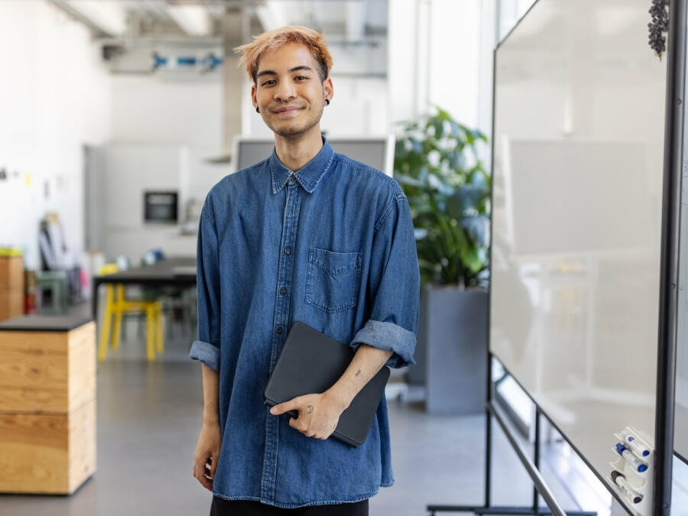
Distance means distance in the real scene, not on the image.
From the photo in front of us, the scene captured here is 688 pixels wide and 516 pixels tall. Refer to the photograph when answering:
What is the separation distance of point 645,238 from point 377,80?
39.4 feet

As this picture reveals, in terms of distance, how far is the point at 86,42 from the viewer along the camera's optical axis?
11.3 m

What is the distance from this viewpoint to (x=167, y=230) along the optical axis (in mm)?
11682

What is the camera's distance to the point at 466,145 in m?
5.10

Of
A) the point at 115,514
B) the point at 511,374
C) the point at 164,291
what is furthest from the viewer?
the point at 164,291

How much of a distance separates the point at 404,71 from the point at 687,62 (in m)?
4.87

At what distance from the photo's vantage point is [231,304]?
137cm

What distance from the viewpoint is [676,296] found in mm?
1171

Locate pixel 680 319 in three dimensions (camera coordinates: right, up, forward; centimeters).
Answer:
(58, -11, 127)

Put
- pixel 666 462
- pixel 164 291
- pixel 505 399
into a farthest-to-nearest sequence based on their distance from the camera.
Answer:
pixel 164 291, pixel 505 399, pixel 666 462

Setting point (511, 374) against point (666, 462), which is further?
point (511, 374)

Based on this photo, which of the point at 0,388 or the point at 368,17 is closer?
the point at 0,388

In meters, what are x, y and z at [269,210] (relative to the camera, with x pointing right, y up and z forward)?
(-0.14, 0.09, 1.34)

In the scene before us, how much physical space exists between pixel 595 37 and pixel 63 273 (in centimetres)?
826

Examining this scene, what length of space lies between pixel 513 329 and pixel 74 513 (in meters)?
1.96

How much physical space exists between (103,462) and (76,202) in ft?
26.5

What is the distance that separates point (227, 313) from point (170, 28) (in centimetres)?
1195

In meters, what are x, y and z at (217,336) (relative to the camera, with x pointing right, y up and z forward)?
(-0.25, -0.15, 1.42)

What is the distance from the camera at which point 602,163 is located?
5.04 feet

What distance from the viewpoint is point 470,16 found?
5874 mm

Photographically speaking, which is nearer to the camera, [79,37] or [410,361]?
[410,361]

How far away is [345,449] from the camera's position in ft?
4.30

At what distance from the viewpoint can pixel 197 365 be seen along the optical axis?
602cm
